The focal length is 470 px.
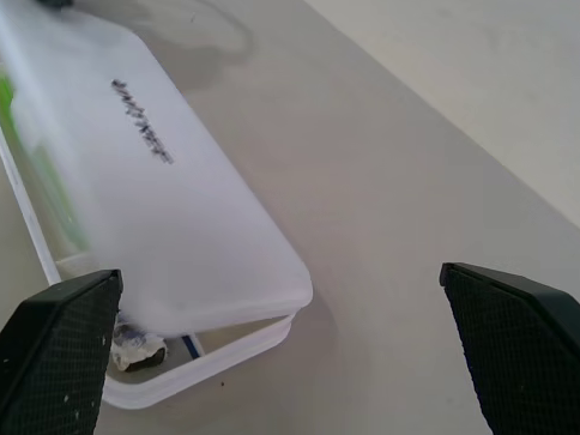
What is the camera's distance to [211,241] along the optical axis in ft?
0.520

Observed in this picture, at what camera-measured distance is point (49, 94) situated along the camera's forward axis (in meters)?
0.181

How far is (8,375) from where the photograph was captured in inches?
2.24

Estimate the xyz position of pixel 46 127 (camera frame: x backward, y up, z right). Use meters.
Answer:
(-0.172, 0.034, -0.092)

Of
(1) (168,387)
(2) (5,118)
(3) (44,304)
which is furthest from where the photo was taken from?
(2) (5,118)

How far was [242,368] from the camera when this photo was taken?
0.547 feet

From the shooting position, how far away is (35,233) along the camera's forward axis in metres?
0.165

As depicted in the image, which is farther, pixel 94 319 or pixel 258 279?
pixel 258 279

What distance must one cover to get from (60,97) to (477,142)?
0.812 feet

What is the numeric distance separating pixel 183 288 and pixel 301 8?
0.983 feet

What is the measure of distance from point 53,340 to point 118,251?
8.1 centimetres

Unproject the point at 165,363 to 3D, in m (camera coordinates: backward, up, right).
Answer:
(-0.157, -0.050, -0.042)

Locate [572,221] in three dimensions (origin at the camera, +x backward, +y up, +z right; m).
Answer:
(-0.283, -0.002, 0.160)

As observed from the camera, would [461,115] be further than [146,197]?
Yes

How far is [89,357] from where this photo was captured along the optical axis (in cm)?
7.7

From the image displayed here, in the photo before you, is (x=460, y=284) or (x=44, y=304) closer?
(x=44, y=304)

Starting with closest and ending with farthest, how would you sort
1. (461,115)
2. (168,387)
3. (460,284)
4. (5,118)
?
1. (460,284)
2. (168,387)
3. (5,118)
4. (461,115)

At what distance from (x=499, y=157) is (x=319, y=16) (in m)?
0.173

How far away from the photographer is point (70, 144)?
0.546 feet

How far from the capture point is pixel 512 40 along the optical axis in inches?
16.93

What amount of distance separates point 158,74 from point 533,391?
0.210 meters

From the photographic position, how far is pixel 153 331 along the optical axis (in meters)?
0.131

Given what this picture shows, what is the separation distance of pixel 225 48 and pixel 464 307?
10.10 inches
